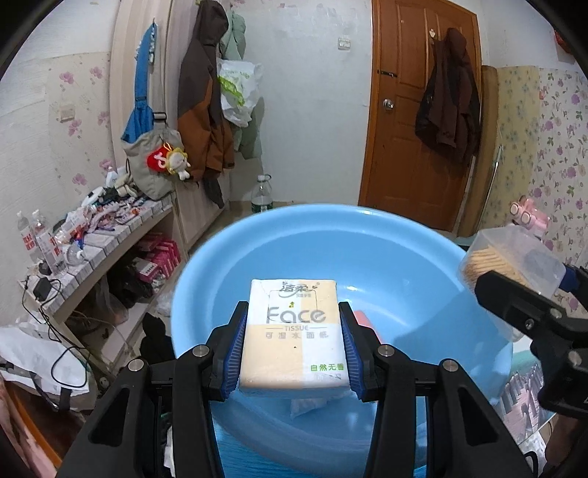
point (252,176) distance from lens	1607 millimetres
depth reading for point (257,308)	106 millimetres
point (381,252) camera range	245 millimetres
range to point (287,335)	95 millimetres
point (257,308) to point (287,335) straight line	20 millimetres
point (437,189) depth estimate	1433 millimetres
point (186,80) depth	674 millimetres
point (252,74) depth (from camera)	876 millimetres
